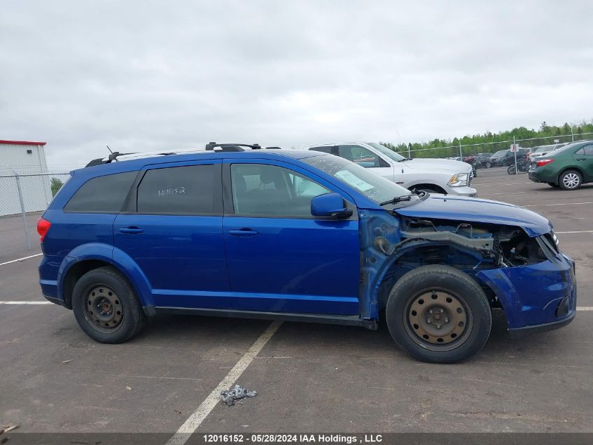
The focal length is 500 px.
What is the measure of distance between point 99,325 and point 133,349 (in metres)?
0.47

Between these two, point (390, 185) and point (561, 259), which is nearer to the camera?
point (561, 259)

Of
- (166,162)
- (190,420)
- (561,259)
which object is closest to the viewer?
(190,420)

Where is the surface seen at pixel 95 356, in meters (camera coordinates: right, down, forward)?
(-1.91, 1.28, 4.73)

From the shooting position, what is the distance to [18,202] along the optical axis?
88.3ft

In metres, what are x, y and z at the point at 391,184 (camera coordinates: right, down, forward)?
(0.98, -0.39, 5.12)

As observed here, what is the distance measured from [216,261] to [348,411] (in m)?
1.79

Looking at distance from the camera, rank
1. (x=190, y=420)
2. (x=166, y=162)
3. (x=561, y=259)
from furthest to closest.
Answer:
(x=166, y=162) → (x=561, y=259) → (x=190, y=420)

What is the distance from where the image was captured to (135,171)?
4.98 metres

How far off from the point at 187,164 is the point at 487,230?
2.78 meters

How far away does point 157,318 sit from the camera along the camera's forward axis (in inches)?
229

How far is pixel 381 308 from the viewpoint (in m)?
4.29

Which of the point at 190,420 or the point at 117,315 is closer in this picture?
the point at 190,420

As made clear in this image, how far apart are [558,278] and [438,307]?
0.94 metres

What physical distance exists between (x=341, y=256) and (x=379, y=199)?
0.64m

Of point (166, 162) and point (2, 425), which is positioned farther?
point (166, 162)

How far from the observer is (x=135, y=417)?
3.53 meters

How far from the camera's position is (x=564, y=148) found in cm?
1616

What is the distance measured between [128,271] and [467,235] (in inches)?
123

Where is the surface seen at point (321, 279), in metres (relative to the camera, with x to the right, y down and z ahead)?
(0.21, 0.48, 4.20)

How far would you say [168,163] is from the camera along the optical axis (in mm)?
4874

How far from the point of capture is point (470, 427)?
10.3 ft

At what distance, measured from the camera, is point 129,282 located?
16.1 feet
